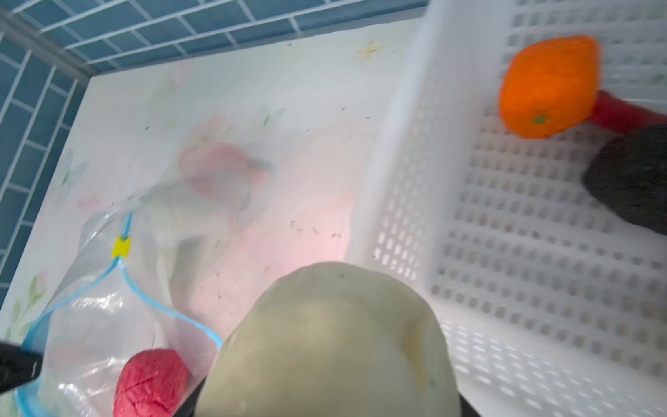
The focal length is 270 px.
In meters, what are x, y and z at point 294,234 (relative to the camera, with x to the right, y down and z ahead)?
(-0.044, 0.029, 0.306)

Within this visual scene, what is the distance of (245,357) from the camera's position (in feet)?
0.22

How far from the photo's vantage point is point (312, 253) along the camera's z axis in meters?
0.29

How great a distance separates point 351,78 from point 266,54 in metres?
0.15

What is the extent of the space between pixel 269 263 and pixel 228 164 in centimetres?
15.1

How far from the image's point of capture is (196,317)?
32.0 cm

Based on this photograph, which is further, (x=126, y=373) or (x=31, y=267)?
(x=31, y=267)

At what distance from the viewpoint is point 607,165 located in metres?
0.19

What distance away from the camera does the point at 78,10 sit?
47.5cm

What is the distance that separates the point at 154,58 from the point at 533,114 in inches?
25.59

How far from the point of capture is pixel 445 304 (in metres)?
0.24

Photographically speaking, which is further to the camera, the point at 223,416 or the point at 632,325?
the point at 632,325

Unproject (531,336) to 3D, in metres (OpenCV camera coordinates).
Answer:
(0.148, 0.090, 0.211)

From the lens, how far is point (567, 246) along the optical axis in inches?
8.67

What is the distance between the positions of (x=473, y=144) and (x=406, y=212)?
4.45 inches

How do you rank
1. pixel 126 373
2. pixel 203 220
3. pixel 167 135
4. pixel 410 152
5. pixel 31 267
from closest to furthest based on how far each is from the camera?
1. pixel 410 152
2. pixel 126 373
3. pixel 203 220
4. pixel 167 135
5. pixel 31 267

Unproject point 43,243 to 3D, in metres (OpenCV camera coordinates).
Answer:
(-0.556, 0.064, 0.492)

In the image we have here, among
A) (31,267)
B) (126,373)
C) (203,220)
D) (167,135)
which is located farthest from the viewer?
(31,267)

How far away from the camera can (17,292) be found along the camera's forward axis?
0.48m

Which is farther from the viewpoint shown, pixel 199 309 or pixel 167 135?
pixel 167 135

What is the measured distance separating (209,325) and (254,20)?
41.1 centimetres

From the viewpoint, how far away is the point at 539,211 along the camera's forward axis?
0.23 m

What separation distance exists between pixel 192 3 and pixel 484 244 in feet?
1.63
